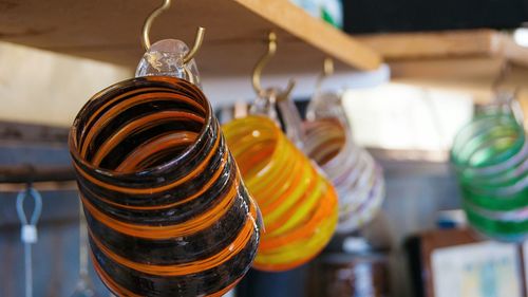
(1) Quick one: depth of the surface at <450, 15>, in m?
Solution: 1.069 metres
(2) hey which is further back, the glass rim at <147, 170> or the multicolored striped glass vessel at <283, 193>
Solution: the multicolored striped glass vessel
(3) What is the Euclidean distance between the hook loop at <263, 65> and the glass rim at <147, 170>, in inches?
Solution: 9.8 inches
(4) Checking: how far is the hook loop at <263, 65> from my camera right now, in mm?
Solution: 797 millimetres
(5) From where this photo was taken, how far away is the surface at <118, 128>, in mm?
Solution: 633 millimetres
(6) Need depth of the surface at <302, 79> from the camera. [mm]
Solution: 974 millimetres
